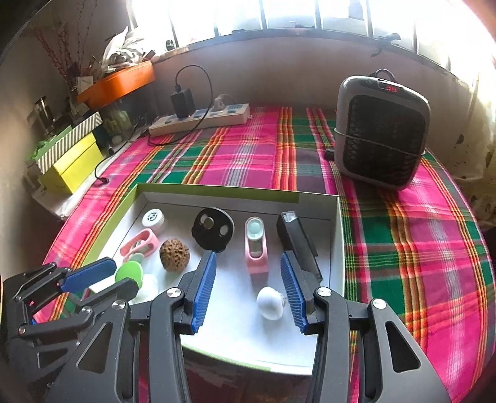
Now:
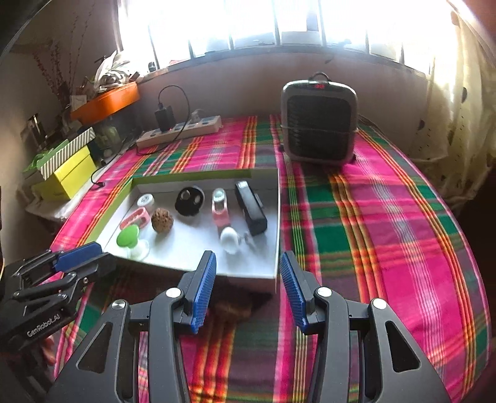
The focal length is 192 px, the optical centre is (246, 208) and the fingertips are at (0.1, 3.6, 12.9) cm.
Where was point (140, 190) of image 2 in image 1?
[148, 198]
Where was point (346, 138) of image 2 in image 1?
[413, 161]
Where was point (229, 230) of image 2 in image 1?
[271, 292]
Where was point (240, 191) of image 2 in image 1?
[287, 227]
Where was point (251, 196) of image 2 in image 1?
[303, 239]
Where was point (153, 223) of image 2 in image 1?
[162, 260]
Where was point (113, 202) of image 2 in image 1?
[116, 210]
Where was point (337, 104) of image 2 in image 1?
[410, 117]
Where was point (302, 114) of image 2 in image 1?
[366, 120]
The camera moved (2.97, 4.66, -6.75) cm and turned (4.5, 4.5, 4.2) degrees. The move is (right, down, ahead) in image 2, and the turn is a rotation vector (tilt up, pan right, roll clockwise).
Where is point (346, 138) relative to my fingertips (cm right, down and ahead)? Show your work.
Same point in image 1: (413, 161)
Lens distortion: too large to triangulate
Depth by eye ≈ 23.8 cm
Right of the camera ≈ 14.5 cm
Down from the camera ≈ -10.1 cm
From the fingertips = (right, down, depth) - fingertips = (14.5, -10.1, 23.8) - (0.1, 3.6, 12.9) = (14.4, -13.7, 10.9) cm
Would the fingertips close on that exact spot? no
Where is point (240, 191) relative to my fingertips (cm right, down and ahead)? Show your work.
Same point in image 1: (287, 227)
Lens distortion: small
Corrected for the turn = (287, 227) rotated by (-4.5, -4.5, -4.2) degrees = (274, 239)
Disparity in y = 239 - 191 = 48 px
Pixels from centre = 239 - 208 = 31 px
Depth = (focal length × move down - pixels from centre × move ahead) / disparity = (192 × 4.66 - 31 × (-6.75)) / 48 = (894.72 - (-209.25)) / 48 = 1103.97 / 48 = 23.0 cm
Right of the camera = (x - centre x) × depth / focal length = (240 - 246) × 23.0 / 192 = -0.7 cm
Down from the camera = (y - centre y) × depth / focal length = (191 - 208) × 23.0 / 192 = -2.0 cm
From the fingertips = (right, down, depth) - fingertips = (-0.7, -2.0, 23.0) - (0.1, 3.6, 12.9) = (-0.8, -5.6, 10.1) cm
Would the fingertips close on that exact spot? no
